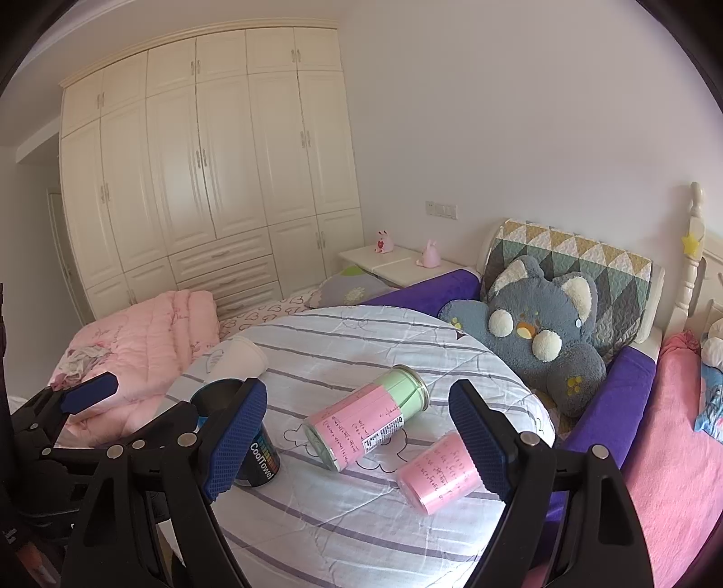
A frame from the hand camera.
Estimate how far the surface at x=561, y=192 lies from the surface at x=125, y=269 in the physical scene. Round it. 2.6 m
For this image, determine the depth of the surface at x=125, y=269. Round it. 1.5 m
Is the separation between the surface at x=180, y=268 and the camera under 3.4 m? Yes
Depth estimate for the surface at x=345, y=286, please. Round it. 1.5 m
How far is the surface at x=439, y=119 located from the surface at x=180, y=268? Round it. 2.0 m
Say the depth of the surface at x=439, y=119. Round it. 1.2 m
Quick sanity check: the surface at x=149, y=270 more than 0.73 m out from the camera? Yes
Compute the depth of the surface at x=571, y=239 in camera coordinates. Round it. 0.8 m
